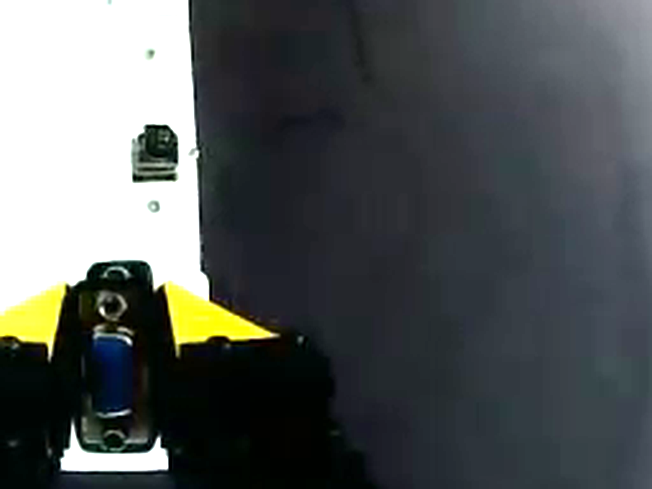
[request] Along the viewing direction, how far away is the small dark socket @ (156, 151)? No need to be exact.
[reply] Roughly 17 centimeters.
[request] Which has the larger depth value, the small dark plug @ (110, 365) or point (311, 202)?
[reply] Point (311, 202).
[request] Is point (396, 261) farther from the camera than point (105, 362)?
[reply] Yes.
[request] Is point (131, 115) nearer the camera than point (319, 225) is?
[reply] Yes.
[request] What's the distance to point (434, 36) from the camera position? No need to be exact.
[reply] Roughly 26 centimeters.
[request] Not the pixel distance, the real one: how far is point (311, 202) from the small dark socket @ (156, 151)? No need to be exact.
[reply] Roughly 8 centimeters.
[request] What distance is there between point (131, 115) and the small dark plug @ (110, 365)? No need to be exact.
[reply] Roughly 13 centimeters.
